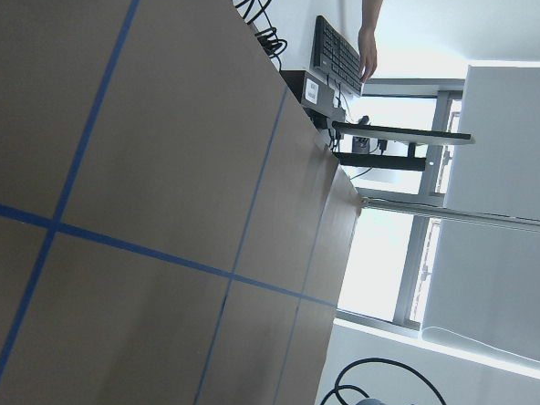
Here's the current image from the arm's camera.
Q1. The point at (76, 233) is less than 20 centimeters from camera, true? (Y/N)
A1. N.

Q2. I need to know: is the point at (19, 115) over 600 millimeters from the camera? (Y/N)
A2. N.

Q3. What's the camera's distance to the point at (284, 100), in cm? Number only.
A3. 86.8

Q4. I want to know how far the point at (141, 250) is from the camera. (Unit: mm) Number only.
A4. 585

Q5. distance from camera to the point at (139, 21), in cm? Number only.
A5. 52.7

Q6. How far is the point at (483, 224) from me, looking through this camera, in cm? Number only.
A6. 168.5

